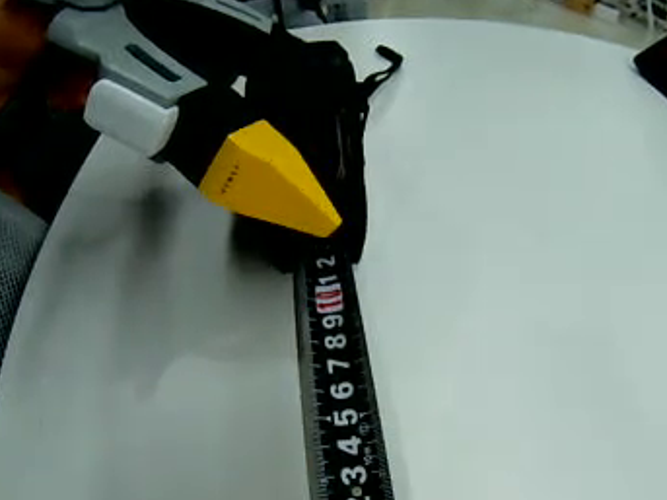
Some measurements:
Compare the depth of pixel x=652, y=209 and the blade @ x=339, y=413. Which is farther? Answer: pixel x=652, y=209
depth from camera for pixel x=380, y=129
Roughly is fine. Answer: 26 cm
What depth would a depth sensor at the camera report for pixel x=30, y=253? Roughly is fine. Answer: 24 cm
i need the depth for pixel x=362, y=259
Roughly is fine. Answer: 19 cm
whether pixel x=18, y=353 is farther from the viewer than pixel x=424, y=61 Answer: no
